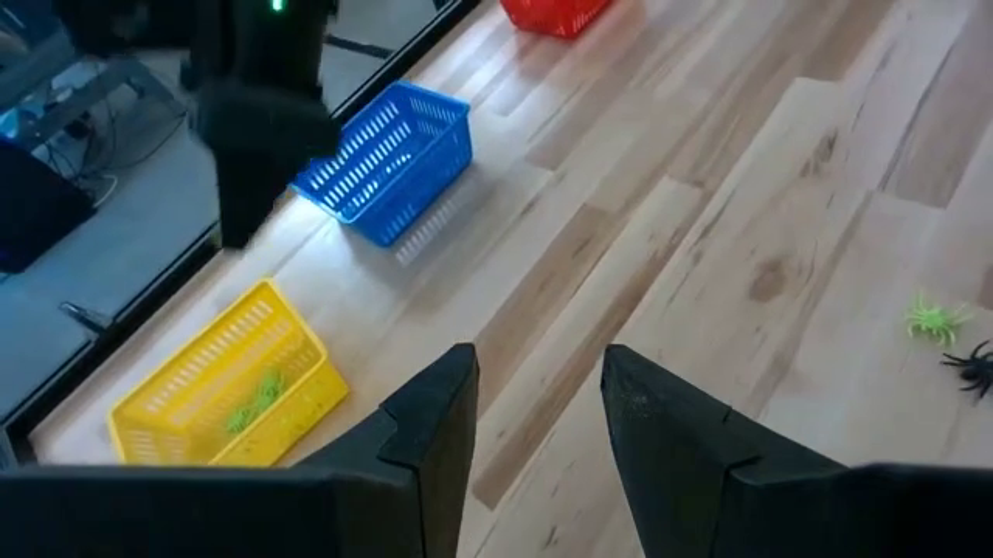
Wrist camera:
| nearest to tool tip (the yellow basket located at <171, 419> vs the green spider located at <936, 323>) | green spider |
| gripper advance to level with the blue basket located at <346, 185> (mm) | 407 |
| lateral correction for the blue basket located at <346, 185> | left |
